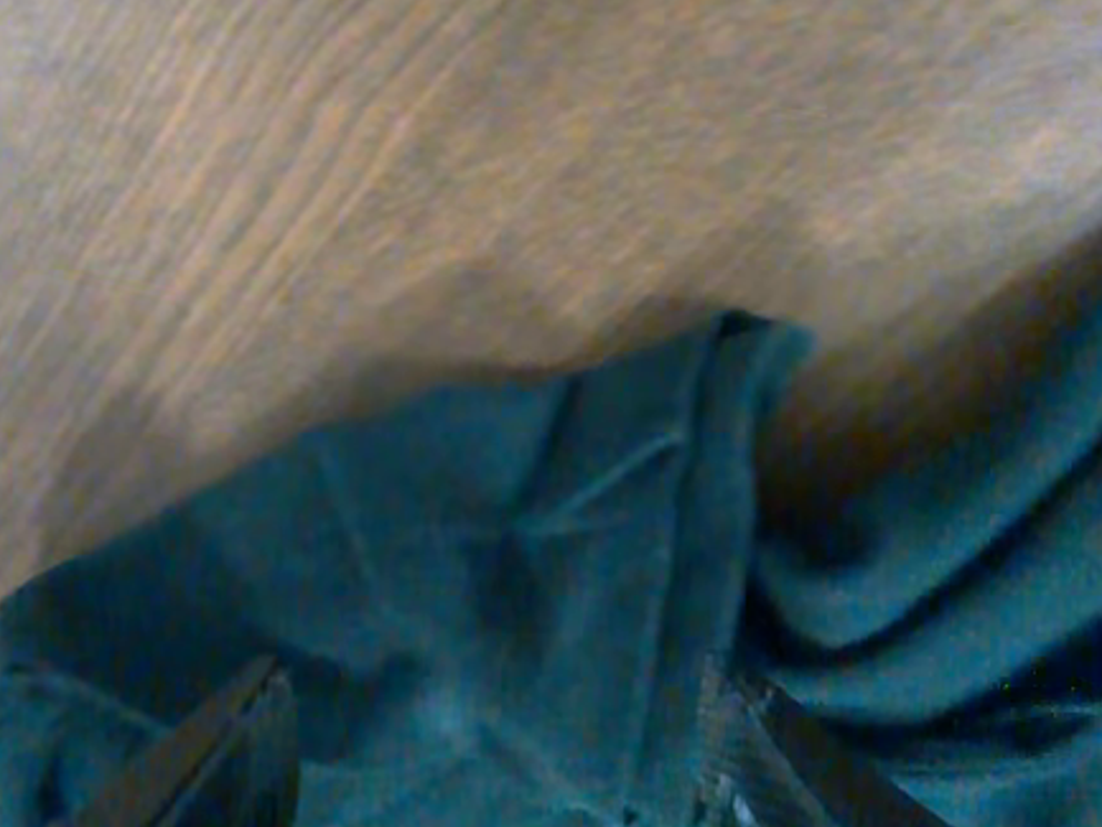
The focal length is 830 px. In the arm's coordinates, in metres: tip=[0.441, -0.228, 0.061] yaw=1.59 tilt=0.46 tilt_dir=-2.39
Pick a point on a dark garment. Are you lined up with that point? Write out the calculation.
Dark garment: at (492, 555)
Where the gripper would land: (580, 580)
Error right in the image ≈ -0.017 m
Error up in the image ≈ 0.001 m
Image right, in the arm's axes = (cos(yaw), sin(yaw)) = (cos(1.59), sin(1.59)) = (-0.019, 1.000)
Image up, in the arm's axes = (-sin(yaw), cos(yaw)) = (-1.000, -0.019)
Move = error right · image right + error up · image up = -0.017 · (-0.019, 1.000) + 0.001 · (-1.000, -0.019) = (-0.001, -0.017) m
Target = tip + move = (0.441, -0.228) + (-0.001, -0.017) = (0.440, -0.245) m
Distance to move = √((-0.001)² + (-0.017)²) = 0.017 m
Lined up (within 0.02 m)? 0.017 < 0.02, so yes
